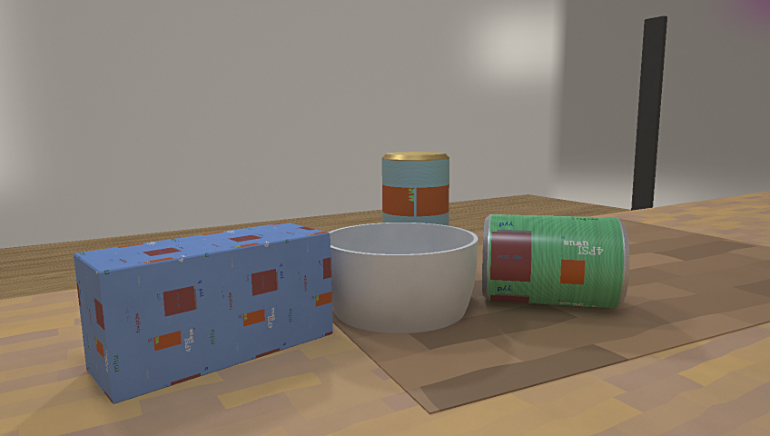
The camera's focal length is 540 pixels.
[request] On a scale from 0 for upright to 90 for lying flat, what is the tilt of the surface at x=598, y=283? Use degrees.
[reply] 13 deg
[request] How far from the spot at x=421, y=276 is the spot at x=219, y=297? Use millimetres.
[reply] 137 mm
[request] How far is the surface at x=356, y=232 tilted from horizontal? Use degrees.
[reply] 89 deg
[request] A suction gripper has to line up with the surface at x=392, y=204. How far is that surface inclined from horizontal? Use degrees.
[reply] 90 deg
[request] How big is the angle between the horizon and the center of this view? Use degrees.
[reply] 10 deg
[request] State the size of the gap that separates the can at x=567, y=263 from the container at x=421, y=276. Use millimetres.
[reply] 4 mm
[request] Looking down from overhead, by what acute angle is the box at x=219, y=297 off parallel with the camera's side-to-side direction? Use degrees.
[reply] 41 deg
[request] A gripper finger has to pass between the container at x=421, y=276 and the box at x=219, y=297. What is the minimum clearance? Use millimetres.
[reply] 8 mm
